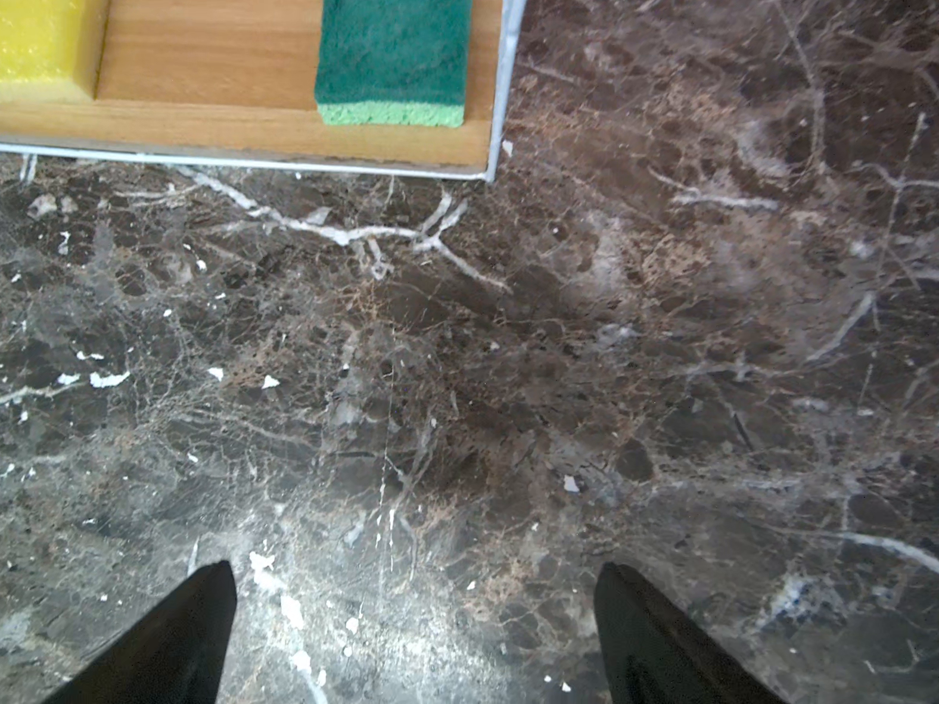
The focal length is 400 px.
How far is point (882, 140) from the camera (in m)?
0.19
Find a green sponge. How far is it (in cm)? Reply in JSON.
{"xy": [394, 35], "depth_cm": 18.3}
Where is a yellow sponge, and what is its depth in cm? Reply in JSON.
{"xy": [21, 40], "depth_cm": 20.1}
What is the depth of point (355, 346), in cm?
20.0
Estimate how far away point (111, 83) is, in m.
0.22
